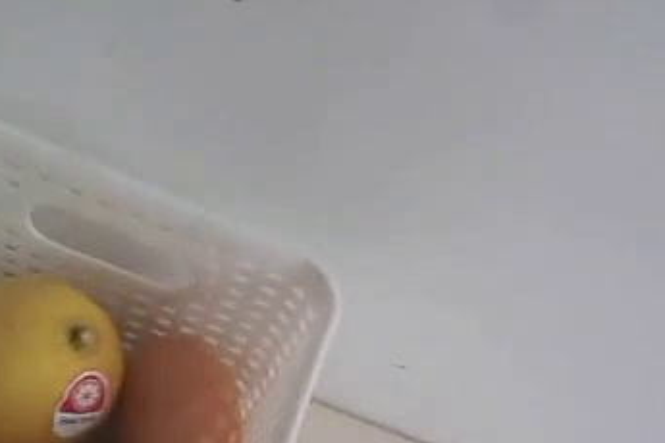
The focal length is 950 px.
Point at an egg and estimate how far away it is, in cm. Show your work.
Position in the image: (182, 413)
Endpoints: (118, 421), (241, 421)
Size in pixels = 241 - 118 = 123 px
True size ≈ 3.9 cm
Depth = focal length · true size / size in pixels = 950 · 3.9 / 123 = 30.1 cm
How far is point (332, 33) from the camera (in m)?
0.231
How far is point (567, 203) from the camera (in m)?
0.257
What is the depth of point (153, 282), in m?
0.316
